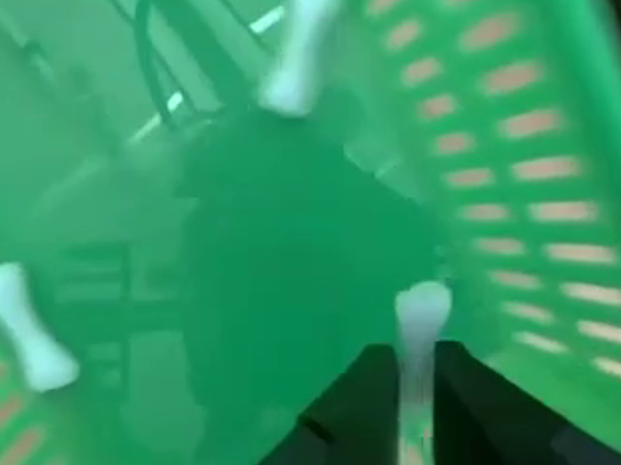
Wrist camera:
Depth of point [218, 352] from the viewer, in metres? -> 0.136 metres.
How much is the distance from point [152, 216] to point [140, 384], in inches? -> 1.4 inches.
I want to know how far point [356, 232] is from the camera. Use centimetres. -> 13.7 centimetres.
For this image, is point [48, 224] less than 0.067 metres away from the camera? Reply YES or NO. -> NO.
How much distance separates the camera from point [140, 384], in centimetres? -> 13.4 centimetres.
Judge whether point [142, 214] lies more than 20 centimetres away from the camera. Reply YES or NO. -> NO.
